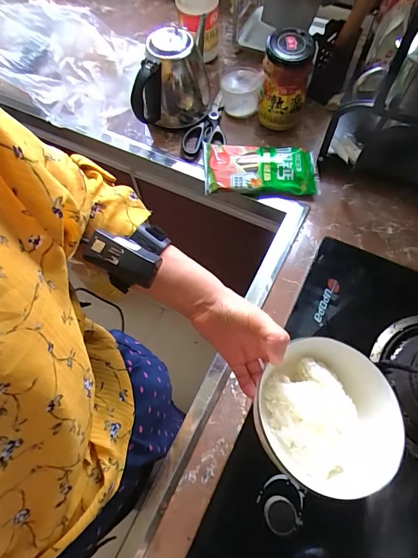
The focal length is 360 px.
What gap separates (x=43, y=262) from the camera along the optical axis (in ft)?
0.833

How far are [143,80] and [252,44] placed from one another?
0.319 m

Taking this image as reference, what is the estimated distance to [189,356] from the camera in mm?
1351

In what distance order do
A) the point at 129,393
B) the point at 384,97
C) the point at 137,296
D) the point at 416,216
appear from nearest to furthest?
the point at 129,393 < the point at 384,97 < the point at 416,216 < the point at 137,296

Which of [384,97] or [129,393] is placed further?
[384,97]

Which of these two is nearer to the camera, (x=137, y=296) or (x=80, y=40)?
(x=80, y=40)

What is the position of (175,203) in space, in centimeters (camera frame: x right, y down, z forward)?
(-7.7, -17.3, 81.9)

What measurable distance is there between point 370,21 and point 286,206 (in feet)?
1.460

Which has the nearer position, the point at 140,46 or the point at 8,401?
the point at 8,401

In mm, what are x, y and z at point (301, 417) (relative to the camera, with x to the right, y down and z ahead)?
(88, 131, 339)

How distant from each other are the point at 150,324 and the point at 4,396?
1.158 meters

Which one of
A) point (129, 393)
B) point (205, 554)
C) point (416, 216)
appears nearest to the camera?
point (129, 393)

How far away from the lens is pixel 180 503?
18.78 inches

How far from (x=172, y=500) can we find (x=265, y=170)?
1.791 ft

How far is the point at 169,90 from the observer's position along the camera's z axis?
0.717 metres

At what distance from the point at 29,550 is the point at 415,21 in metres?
0.665

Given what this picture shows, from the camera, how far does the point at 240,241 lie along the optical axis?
0.812m

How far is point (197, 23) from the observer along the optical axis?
699 mm

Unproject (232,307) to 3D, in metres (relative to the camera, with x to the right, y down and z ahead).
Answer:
(0.024, 0.028, 0.360)

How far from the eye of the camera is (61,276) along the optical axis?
0.892ft

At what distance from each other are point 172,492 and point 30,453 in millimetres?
286

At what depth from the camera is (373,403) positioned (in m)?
0.341

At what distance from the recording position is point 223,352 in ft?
1.334
